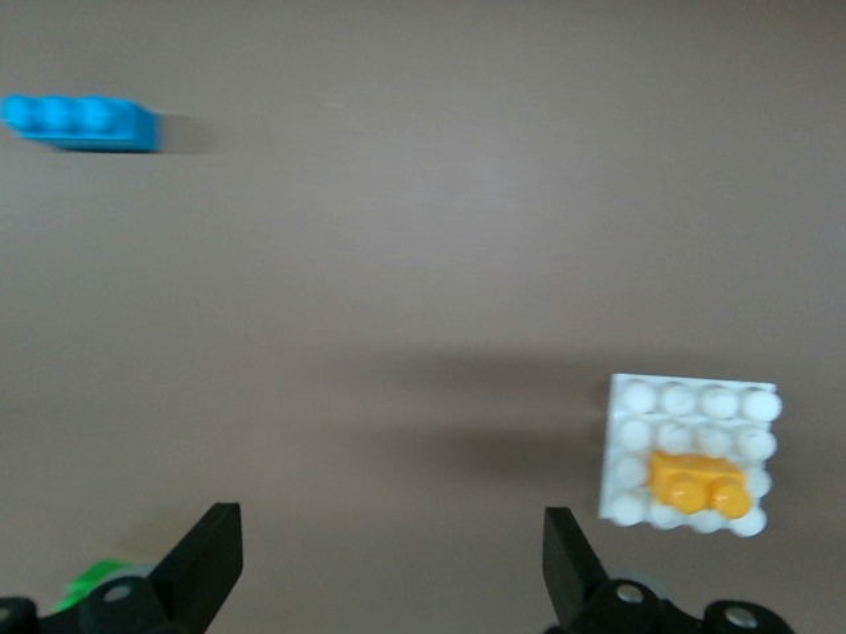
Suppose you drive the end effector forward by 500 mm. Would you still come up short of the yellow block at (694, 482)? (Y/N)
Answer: N
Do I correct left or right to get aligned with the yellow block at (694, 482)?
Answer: right
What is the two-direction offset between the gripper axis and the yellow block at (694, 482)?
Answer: right by 206 mm, then down by 73 mm
